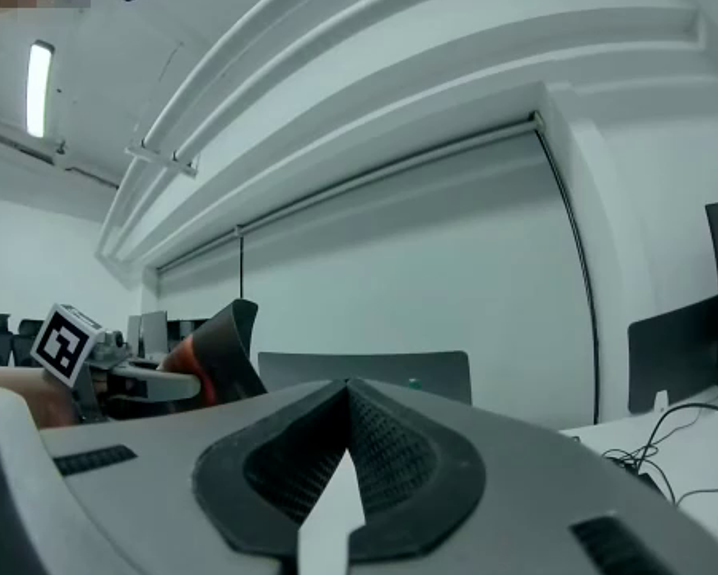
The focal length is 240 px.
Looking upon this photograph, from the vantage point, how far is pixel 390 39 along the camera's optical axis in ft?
2.287

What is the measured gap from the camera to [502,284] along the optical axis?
80.0 centimetres

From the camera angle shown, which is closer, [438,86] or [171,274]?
[438,86]

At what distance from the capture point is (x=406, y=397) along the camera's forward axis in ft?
0.311

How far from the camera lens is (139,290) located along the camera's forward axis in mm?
2223

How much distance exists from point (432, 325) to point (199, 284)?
186.4 cm

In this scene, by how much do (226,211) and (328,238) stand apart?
72.0cm

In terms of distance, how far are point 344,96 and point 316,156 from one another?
0.295 meters

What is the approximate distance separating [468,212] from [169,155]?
1.570 meters

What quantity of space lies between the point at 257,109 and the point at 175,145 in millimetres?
518

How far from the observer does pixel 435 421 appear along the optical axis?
0.244 feet

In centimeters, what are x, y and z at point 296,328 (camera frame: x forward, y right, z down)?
(123.8, -32.4, 22.1)

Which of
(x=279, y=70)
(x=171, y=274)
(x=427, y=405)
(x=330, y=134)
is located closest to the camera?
(x=427, y=405)

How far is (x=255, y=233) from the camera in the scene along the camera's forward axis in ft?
4.808

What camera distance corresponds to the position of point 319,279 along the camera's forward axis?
118.6 cm

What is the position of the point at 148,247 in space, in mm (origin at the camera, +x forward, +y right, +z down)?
(2142, -2364, -396)

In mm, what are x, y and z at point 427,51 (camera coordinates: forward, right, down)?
(629, 265, -856)

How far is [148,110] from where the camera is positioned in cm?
117.7

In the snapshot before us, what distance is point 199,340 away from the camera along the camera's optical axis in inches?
9.85

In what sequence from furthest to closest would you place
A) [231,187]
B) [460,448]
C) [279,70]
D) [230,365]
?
[231,187], [279,70], [230,365], [460,448]

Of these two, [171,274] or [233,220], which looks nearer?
[233,220]

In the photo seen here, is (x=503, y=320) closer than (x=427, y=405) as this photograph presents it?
No

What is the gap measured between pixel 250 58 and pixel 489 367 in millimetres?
1611
